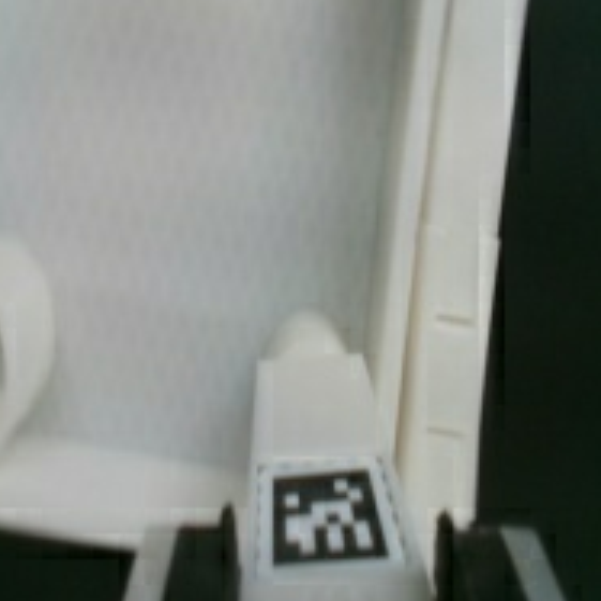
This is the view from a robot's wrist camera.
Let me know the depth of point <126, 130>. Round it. 6 inches.
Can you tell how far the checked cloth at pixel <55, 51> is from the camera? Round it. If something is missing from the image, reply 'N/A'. N/A
